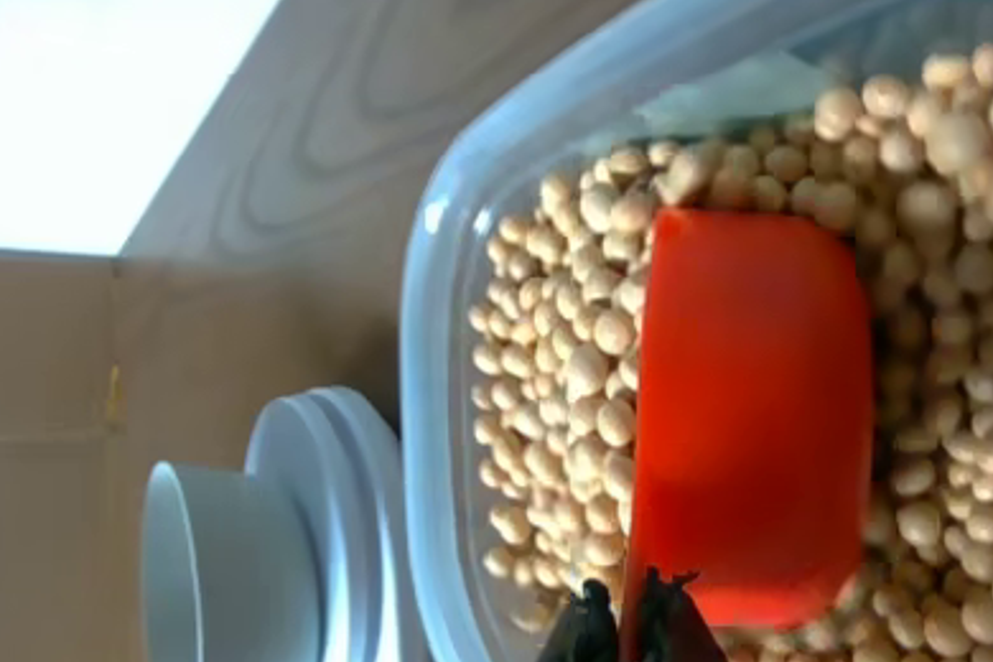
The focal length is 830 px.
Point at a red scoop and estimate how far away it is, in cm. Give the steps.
Position in the image: (754, 334)
Edge pixels: (741, 624), (767, 217)
Apparent size = sqrt((767 - 741)^2 + (624 - 217)^2) = 408 px
Physical size ≈ 5.7 cm
Depth = focal length * physical size / apparent size = 830 * 5.7 / 408 = 11.6 cm
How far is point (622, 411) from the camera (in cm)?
14.9
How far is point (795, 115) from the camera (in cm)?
12.3
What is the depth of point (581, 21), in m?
0.250
